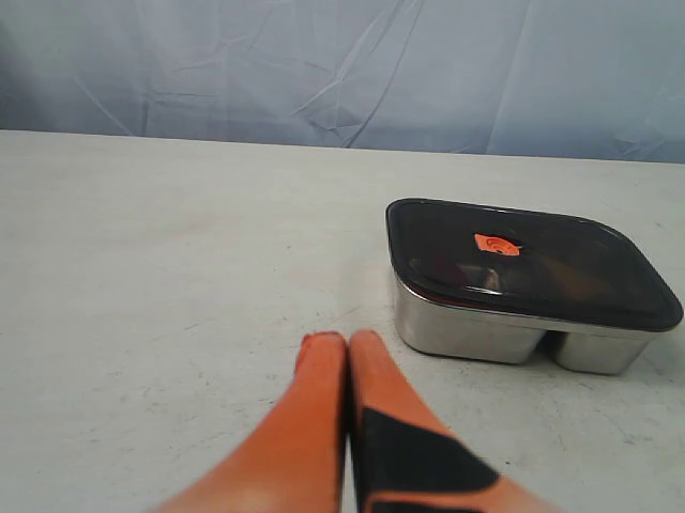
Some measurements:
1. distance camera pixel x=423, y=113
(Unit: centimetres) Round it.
Roughly 80 cm from the viewpoint.
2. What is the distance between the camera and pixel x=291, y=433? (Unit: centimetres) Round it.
8 cm from the camera.
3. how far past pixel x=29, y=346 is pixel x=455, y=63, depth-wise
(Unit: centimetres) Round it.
Pixel x=455, y=63 sits 37 cm further back.
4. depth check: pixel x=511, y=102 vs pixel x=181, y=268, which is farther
The farther one is pixel x=511, y=102.
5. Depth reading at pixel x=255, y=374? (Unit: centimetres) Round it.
Its depth is about 38 cm.
